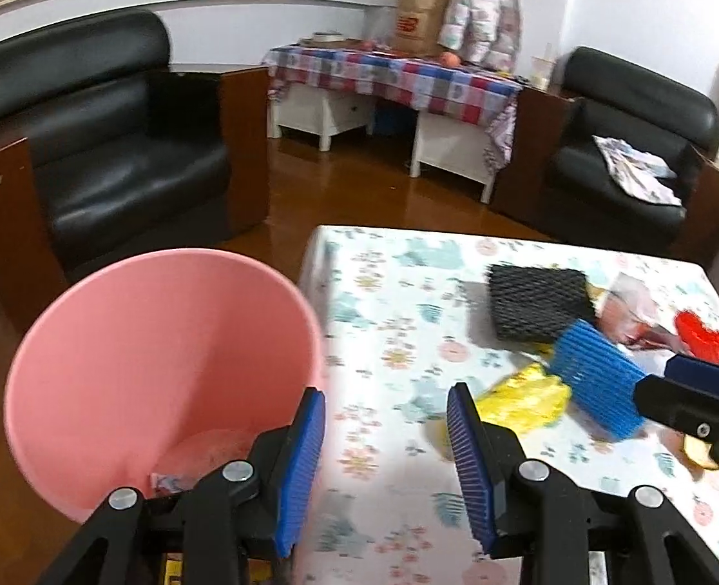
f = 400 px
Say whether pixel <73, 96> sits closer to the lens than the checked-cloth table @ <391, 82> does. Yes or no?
yes

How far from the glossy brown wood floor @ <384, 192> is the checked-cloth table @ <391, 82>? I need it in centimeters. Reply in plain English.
Straight-line distance, the checked-cloth table @ <391, 82> to the glossy brown wood floor @ <384, 192>: 49.2 centimeters.

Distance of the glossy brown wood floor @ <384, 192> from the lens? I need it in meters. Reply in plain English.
The depth of the glossy brown wood floor @ <384, 192> is 1.645 meters.

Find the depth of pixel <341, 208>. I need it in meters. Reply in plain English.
Looking through the camera, pixel <341, 208> is about 1.505 meters away.

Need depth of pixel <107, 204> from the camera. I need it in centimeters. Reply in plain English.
Pixel <107, 204> lies at roughly 79.9 centimeters from the camera.

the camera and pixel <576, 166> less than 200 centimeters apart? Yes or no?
yes

